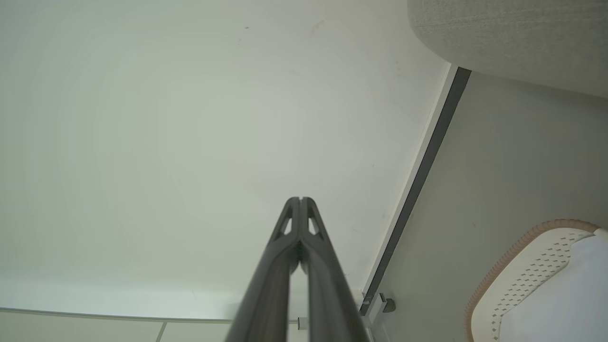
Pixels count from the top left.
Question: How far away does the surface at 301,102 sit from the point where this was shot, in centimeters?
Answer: 62.1

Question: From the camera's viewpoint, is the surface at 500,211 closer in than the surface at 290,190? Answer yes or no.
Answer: yes

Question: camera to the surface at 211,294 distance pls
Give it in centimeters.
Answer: 103.0

